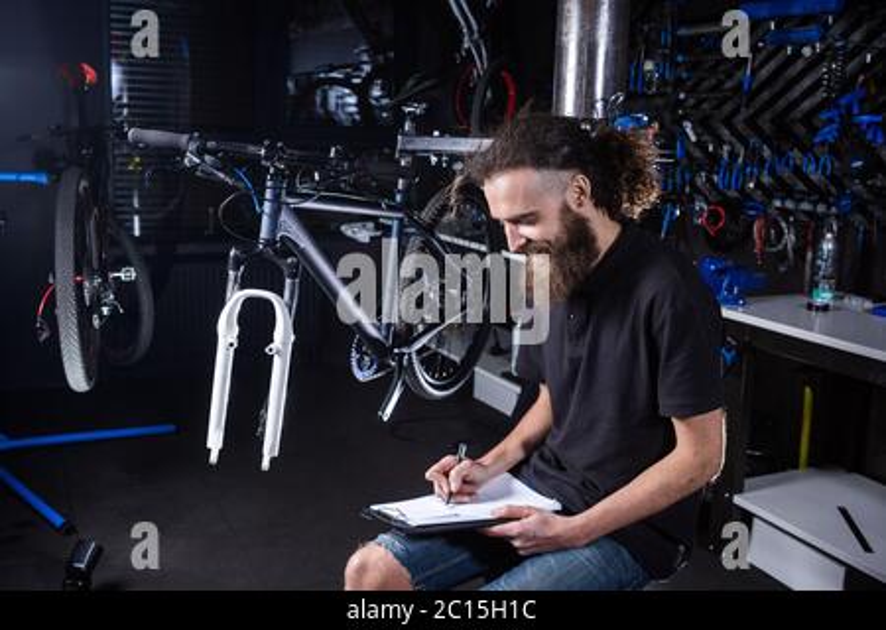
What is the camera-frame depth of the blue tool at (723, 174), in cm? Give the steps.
Opposite edges: (722, 158), (722, 190)
True span parallel to the image plane ≈ 11.3 cm
Span in pixels = 190 - 158 = 32 px
Focal length ≈ 870 px
Distance from the camera = focal length · true span / span in pixels = 870 · 11.3 / 32 = 307.2 cm
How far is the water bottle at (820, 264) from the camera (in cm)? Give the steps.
Opposite edges: (828, 217), (821, 311)
True span parallel to the image plane ≈ 30.2 cm
Span in pixels = √((828 - 821)² + (311 - 217)²) = 94 px
Distance from the camera = focal length · true span / span in pixels = 870 · 30.2 / 94 = 279.5 cm
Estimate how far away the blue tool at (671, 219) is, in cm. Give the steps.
Opposite edges: (673, 202), (666, 237)
True span parallel to the image plane ≈ 13.2 cm
Span in pixels = √((673 - 666)² + (237 - 202)²) = 36 px
Distance from the camera = focal length · true span / span in pixels = 870 · 13.2 / 36 = 319.0 cm
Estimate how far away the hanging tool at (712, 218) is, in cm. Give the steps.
Opposite edges: (712, 203), (712, 236)
True span parallel to the image plane ≈ 11.5 cm
Span in pixels = 236 - 203 = 33 px
Distance from the camera = focal length · true span / span in pixels = 870 · 11.5 / 33 = 303.2 cm
